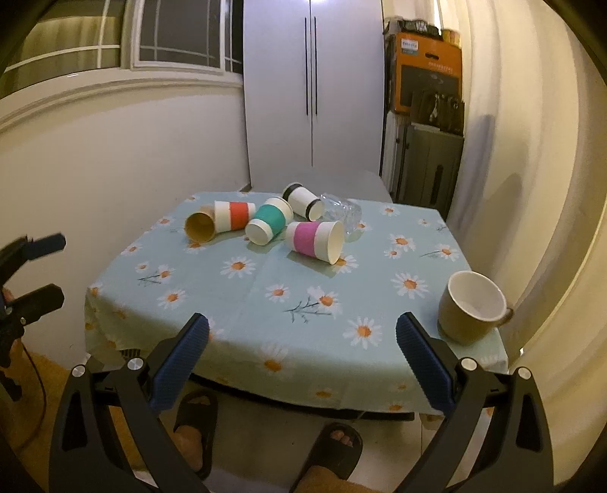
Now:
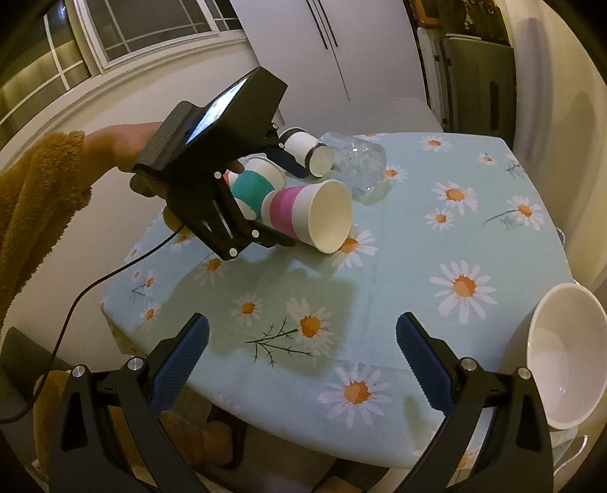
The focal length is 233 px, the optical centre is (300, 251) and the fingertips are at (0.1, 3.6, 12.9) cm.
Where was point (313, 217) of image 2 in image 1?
[330, 240]
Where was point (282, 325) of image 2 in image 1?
[307, 300]
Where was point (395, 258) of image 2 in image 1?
[369, 270]
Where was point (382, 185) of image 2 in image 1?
[356, 232]
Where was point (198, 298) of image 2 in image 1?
[229, 287]
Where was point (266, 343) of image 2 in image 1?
[299, 310]
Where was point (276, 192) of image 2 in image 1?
[298, 222]
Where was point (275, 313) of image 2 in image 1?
[300, 294]
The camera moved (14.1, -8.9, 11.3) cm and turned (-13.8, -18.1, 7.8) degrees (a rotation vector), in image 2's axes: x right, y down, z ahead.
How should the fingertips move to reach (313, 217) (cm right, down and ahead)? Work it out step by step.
Same point in image 1: (330, 240)
Lens distortion: small
With the camera's turn undone = (330, 240) rotated by (13.8, 18.1, -7.8) degrees = (408, 167)
Parallax in x = 408 - 313 = 95 px
Pixels from centre = 408 - 300 = 108 px
Depth = (focal length * move right - pixels from centre * move ahead) / parallax = (233 * 14.1 - 108 * 11.3) / 95 = (3285.3 - 1220.4) / 95 = 2064.9 / 95 = 21.7 cm
Right of the camera = (x - centre x) * depth / focal length = (313 - 300) * 21.7 / 233 = 1.2 cm
Down from the camera = (y - centre y) * depth / focal length = (217 - 251) * 21.7 / 233 = -3.2 cm
From the fingertips = (right, down, depth) - fingertips = (1.2, -3.2, 21.7) - (0.1, 3.6, 12.9) = (1.1, -6.8, 8.8) cm
Between the fingers? no
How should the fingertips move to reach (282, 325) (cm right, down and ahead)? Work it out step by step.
Same point in image 1: (307, 300)
Lens distortion: small
With the camera's turn undone = (307, 300) rotated by (13.8, 18.1, -7.8) degrees = (386, 237)
Parallax in x = 386 - 282 = 104 px
Pixels from centre = 386 - 300 = 86 px
Depth = (focal length * move right - pixels from centre * move ahead) / parallax = (233 * 14.1 - 86 * 11.3) / 104 = (3285.3 - 971.8) / 104 = 2313.5 / 104 = 22.2 cm
Right of the camera: about -1.8 cm
Down from the camera: about 7.3 cm
From the fingertips = (right, down, depth) - fingertips = (-1.8, 7.3, 22.2) - (0.1, 3.6, 12.9) = (-1.9, 3.7, 9.3) cm
Between the fingers? no
